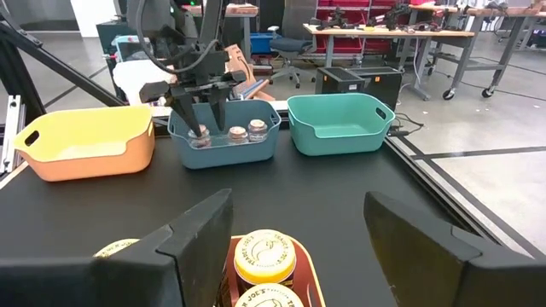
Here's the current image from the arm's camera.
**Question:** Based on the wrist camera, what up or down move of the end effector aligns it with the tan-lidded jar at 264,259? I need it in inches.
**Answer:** Down 3.8 in

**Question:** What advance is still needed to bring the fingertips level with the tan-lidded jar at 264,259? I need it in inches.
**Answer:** 3.0 in

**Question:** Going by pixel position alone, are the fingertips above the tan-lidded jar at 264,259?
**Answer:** Yes

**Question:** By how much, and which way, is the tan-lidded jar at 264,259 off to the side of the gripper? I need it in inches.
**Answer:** Left 0.7 in

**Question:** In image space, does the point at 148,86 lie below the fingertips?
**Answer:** No

